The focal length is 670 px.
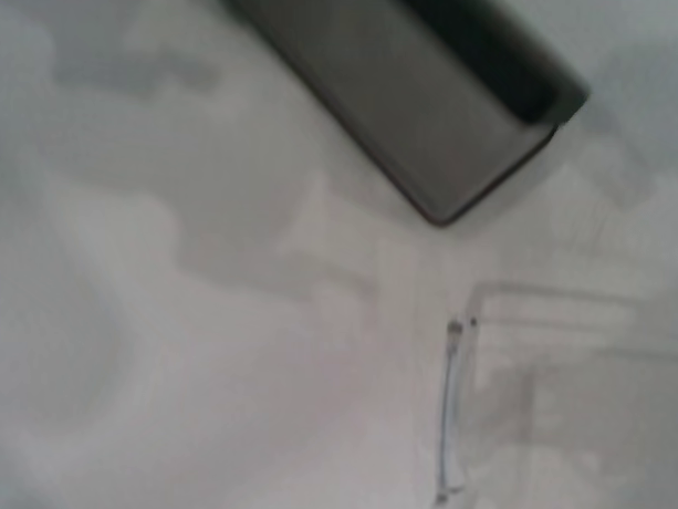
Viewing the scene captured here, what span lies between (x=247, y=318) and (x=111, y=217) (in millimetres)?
82

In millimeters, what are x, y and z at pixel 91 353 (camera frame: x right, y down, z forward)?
(-112, 45, 306)

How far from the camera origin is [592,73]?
0.29m

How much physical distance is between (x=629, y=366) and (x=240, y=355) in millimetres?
162

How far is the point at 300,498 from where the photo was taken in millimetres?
282

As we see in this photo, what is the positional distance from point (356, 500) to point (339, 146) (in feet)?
0.50

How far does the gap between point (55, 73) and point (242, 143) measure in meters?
0.10

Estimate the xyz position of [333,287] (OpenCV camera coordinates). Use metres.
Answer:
(-0.002, 0.014, 0.293)

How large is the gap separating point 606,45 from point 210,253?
0.643ft

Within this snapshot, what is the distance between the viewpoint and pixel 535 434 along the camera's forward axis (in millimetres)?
270

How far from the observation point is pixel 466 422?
0.28 m

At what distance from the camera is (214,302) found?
0.30 meters

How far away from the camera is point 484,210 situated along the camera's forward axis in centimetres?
28.8

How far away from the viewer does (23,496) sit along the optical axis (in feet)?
0.99

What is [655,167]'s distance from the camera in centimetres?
27.9

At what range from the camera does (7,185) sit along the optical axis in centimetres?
32.8

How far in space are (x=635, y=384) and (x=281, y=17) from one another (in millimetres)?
218

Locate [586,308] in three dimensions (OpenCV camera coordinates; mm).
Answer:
(102, 22, 275)
